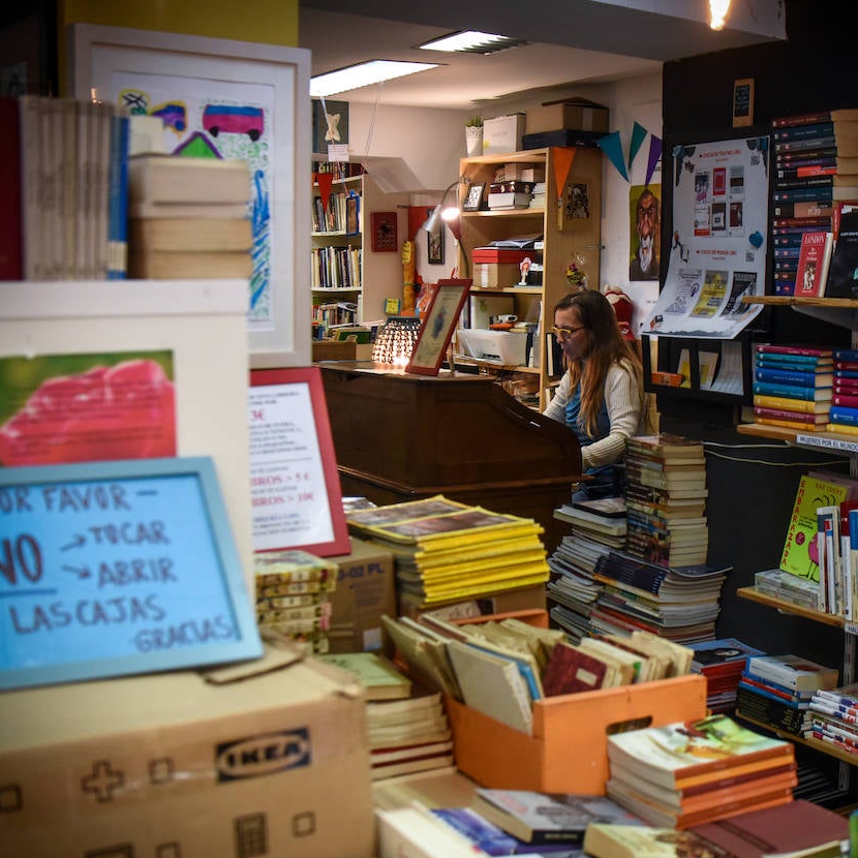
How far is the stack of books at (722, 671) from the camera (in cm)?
432.8
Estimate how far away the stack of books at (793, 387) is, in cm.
385.4
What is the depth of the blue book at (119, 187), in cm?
166.7
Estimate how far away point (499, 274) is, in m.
7.145
